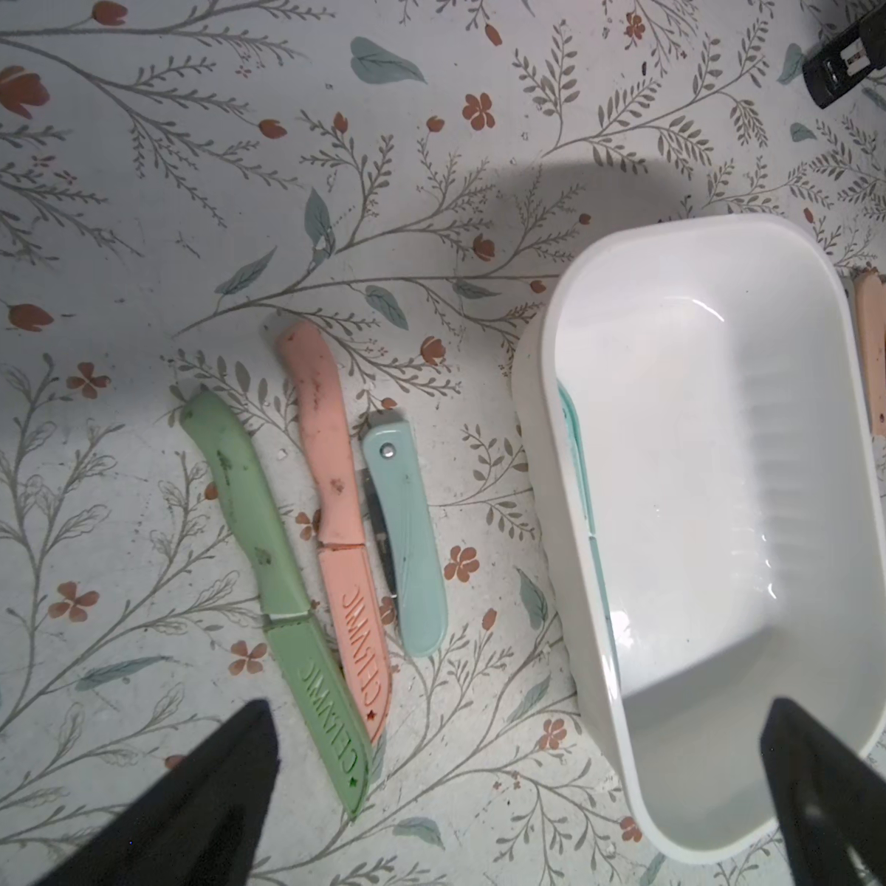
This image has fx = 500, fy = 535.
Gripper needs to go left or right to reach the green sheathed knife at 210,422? left
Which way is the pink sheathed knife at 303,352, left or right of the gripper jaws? left
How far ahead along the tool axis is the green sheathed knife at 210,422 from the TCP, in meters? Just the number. 0.109
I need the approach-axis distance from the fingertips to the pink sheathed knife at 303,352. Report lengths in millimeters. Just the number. 129
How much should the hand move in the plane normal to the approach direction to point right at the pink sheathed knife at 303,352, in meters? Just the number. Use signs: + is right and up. -0.085, 0.029
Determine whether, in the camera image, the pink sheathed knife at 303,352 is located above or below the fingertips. above
